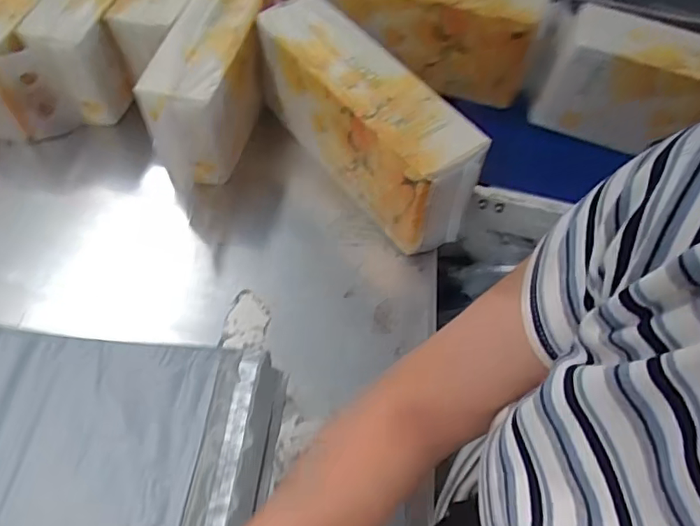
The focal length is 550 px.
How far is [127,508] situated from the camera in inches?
18.45

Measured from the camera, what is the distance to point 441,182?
518 mm

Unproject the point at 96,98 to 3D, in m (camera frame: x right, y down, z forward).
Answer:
(-0.317, -0.205, 0.674)

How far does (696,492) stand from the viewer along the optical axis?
19.8 cm

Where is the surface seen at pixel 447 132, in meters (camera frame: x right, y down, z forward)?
(0.093, -0.125, 0.536)

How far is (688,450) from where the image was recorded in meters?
0.201

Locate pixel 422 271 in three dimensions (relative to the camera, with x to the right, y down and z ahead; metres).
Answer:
(0.079, 0.009, 0.612)

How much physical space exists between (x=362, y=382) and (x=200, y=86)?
1.160ft

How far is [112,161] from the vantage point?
0.725 meters

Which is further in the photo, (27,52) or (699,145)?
(27,52)

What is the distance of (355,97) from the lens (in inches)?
22.18

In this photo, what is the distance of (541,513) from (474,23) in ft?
1.786

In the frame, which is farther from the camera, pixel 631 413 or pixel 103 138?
pixel 103 138

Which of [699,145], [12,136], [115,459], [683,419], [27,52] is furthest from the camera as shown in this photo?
[12,136]

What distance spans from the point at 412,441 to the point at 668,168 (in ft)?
0.744

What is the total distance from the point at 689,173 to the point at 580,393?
97 mm

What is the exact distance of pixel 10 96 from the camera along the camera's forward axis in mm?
639

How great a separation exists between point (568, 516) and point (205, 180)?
1.773 feet

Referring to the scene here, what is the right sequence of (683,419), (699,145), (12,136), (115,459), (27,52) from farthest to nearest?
1. (12,136)
2. (27,52)
3. (115,459)
4. (699,145)
5. (683,419)

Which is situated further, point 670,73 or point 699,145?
point 670,73

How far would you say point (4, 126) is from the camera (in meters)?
0.677

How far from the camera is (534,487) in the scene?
0.246m

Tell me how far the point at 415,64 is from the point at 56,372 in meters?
0.551
